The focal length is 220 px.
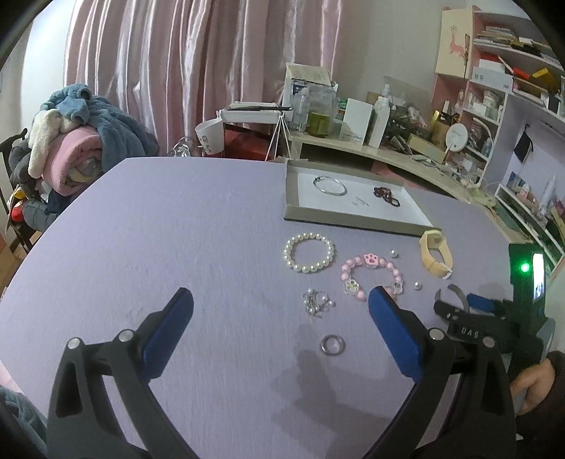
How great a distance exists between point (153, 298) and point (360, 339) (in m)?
0.22

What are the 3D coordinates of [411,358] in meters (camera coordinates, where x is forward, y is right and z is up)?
(0.062, 0.050, -0.049)

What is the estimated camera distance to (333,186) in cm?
43.0

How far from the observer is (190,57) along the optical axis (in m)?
0.69

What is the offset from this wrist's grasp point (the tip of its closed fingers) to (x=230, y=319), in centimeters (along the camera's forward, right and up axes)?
(6.2, -4.9, -5.0)

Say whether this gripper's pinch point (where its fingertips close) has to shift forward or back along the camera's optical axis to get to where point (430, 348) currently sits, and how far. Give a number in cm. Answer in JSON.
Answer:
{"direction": "back", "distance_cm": 7.2}

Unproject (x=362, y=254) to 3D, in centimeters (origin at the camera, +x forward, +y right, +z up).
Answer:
(28.5, 11.2, -3.2)

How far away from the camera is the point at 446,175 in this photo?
31.33 inches

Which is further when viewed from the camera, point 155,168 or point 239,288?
point 155,168

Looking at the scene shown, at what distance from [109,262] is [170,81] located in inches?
39.58

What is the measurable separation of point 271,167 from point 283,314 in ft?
1.15

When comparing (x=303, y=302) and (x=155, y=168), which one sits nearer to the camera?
(x=303, y=302)

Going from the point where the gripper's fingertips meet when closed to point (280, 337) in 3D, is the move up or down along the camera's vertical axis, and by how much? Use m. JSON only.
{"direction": "down", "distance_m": 0.064}

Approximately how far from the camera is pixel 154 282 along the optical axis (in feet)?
0.69

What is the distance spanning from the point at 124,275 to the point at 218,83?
102.4 centimetres

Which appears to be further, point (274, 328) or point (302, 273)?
point (302, 273)

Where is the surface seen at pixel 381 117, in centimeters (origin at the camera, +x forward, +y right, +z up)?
(75.8, 42.0, 47.8)

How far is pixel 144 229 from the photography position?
0.892ft

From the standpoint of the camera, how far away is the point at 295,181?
0.43 meters

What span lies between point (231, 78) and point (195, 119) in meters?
0.27

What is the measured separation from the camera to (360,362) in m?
0.17

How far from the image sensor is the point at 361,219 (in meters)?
0.31

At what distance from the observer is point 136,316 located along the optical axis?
0.17m

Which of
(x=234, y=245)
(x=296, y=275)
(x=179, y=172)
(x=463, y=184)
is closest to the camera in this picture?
(x=296, y=275)

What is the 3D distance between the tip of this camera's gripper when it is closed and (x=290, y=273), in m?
0.12

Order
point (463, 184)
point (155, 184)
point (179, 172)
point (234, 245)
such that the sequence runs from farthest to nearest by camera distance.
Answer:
1. point (463, 184)
2. point (179, 172)
3. point (155, 184)
4. point (234, 245)

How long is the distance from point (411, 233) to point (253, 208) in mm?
270
